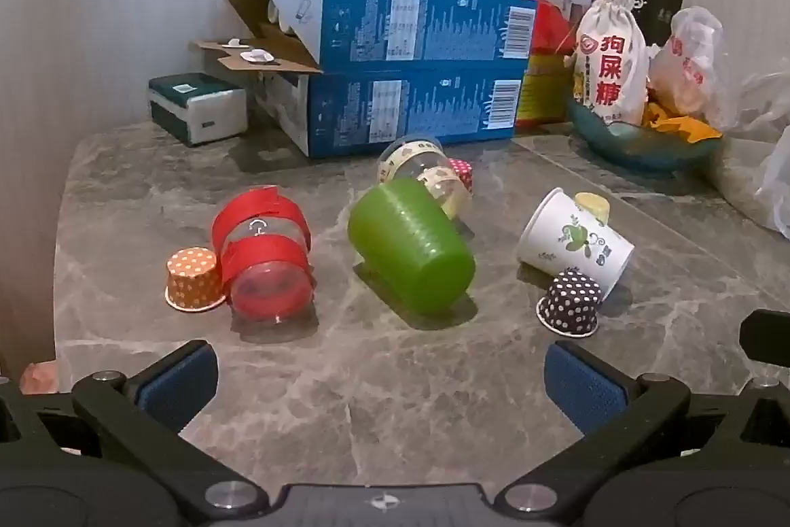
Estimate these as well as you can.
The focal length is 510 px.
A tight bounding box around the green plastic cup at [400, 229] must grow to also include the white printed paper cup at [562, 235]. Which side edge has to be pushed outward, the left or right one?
right
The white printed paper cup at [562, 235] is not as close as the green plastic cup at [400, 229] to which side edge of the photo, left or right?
left
